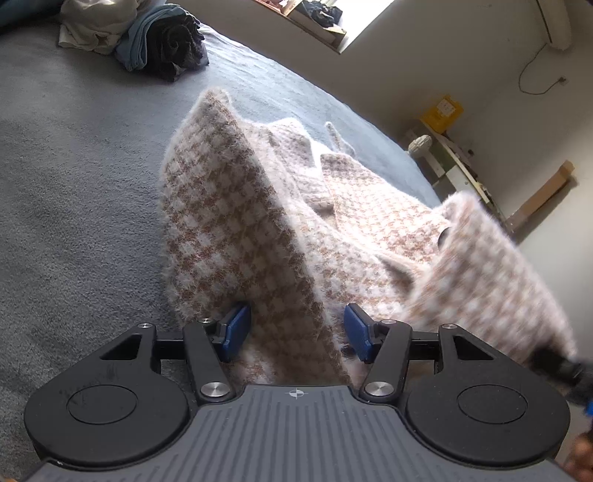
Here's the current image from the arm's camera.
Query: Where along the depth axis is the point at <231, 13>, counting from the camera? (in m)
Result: Somewhere near 0.994 m.
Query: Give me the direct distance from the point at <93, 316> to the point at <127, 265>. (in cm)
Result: They're about 4.3 cm apart.
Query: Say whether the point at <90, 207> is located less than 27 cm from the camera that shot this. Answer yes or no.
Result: Yes
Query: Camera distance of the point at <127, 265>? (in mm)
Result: Around 155 mm.
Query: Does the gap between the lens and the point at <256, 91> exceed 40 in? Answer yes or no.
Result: No
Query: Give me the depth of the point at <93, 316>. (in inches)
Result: 4.8 in from the camera.
